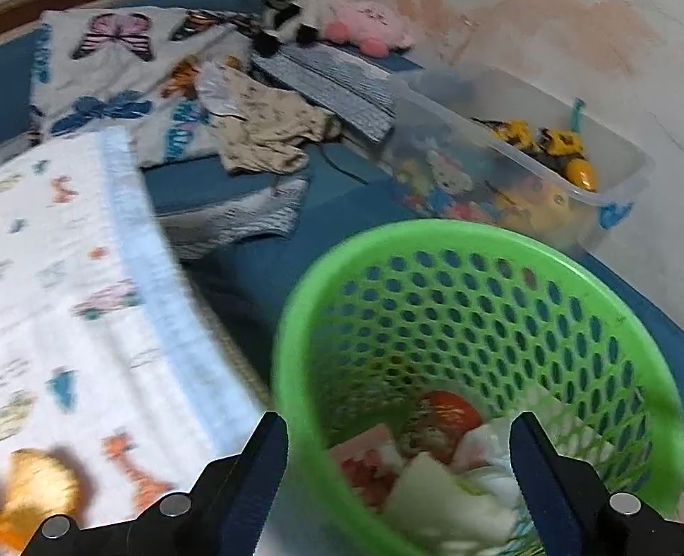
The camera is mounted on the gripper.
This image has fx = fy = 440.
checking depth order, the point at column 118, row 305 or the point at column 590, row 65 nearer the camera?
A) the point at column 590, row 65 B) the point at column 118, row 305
B

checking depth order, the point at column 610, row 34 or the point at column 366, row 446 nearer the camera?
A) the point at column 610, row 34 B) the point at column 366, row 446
B

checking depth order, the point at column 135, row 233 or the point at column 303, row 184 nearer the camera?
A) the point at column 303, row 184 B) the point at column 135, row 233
B

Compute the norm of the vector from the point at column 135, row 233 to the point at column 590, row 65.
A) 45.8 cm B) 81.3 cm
B

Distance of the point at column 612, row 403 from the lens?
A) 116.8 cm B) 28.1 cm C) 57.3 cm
B

